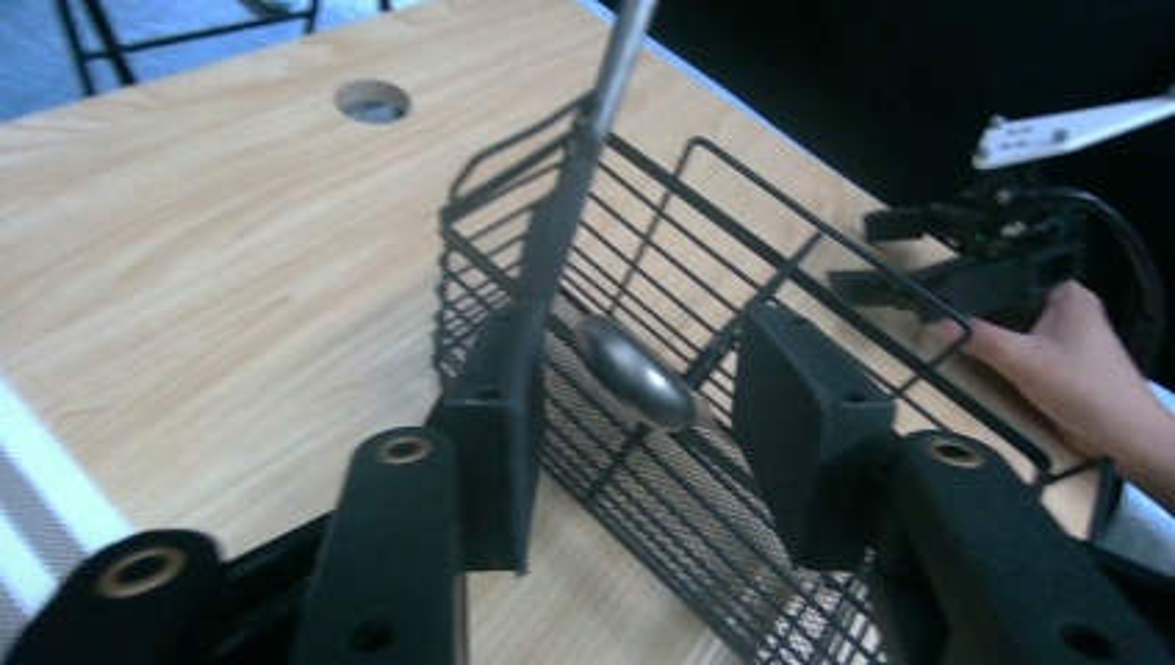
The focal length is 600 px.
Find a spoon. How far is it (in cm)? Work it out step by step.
Pixel: (633, 375)
Edge pixels: (578, 321), (691, 428)
Apparent span = sqrt((691 - 578)^2 + (428 - 321)^2) = 156 px
Actual span ≈ 4.6 cm
Distance from the camera = focal length * actual span / apparent span = 600 * 4.6 / 156 = 17.7 cm
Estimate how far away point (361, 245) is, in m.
0.34
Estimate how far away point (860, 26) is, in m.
1.14
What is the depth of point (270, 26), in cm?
132.9
